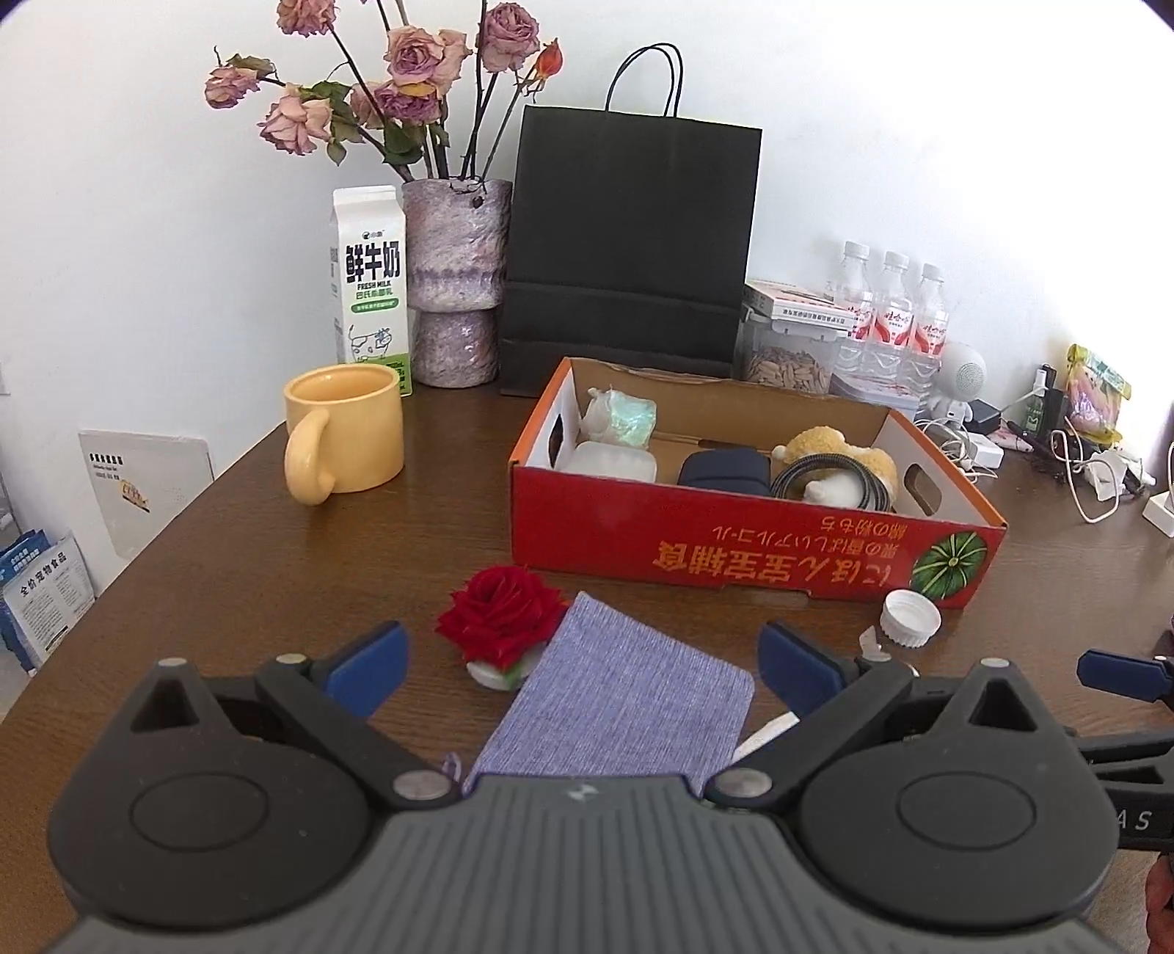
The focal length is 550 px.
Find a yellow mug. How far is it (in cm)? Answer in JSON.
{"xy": [345, 433], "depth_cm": 37.2}
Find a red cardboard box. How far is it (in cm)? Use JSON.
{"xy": [734, 547], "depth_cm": 31.2}
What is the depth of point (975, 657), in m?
0.280
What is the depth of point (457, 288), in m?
0.549
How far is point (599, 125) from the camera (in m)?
0.479
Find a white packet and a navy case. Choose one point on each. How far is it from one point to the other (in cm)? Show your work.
White packet: at (616, 461), depth ≈ 39.1 cm
Navy case: at (723, 466), depth ≈ 40.4 cm
Difference across the image ≈ 8.1 cm
Depth difference = 40.4 - 39.1 = 1.3 cm
Total distance = √(difference across the image² + depth difference²) = √(8.1² + 1.3²) = 8.2 cm
